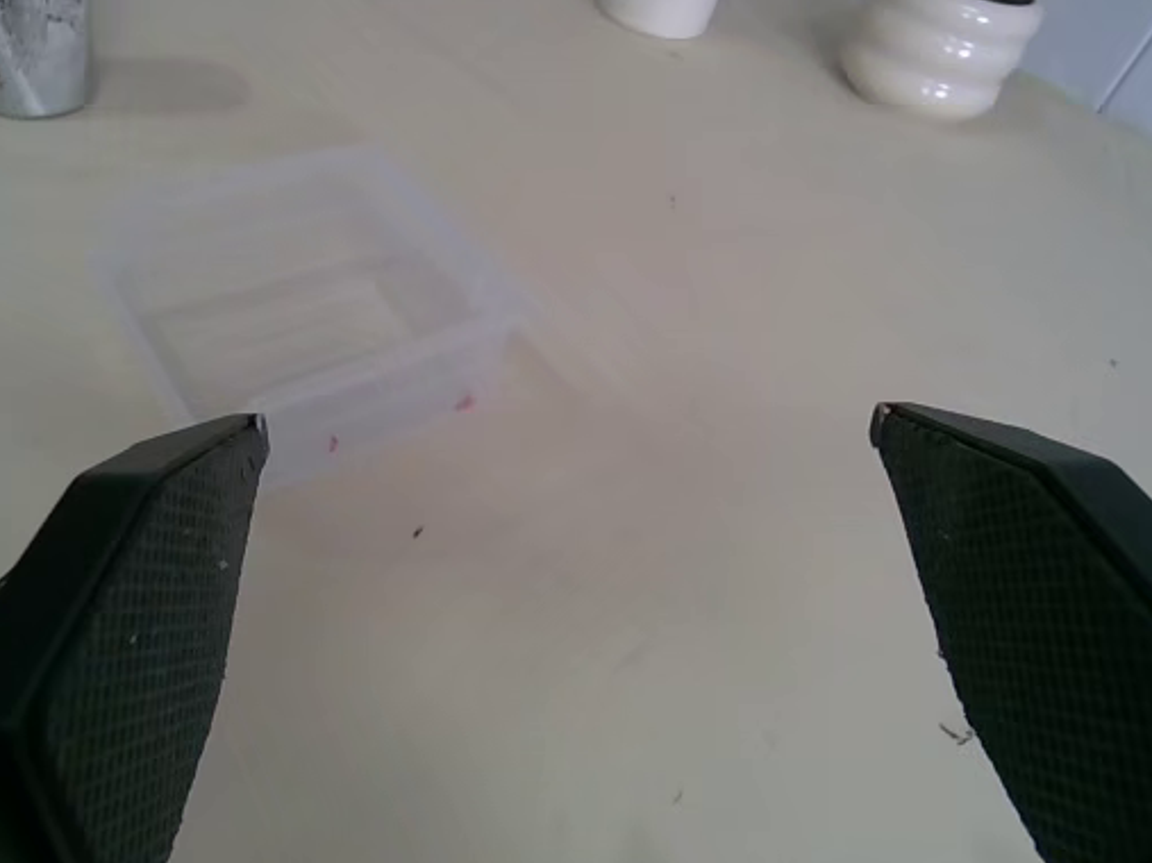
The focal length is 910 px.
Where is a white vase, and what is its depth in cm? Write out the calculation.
Pixel: (932, 51)
Endpoints: (861, 19), (1016, 63)
Size in the image = √((1016 − 861)² + (63 − 19)²) = 161 px
Actual size ≈ 9.4 cm
Distance from the camera = focal length × actual size / size in the image = 910 × 9.4 / 161 = 53.1 cm
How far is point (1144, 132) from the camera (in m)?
0.626
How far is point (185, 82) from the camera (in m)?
0.409
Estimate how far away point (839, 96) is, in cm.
55.9
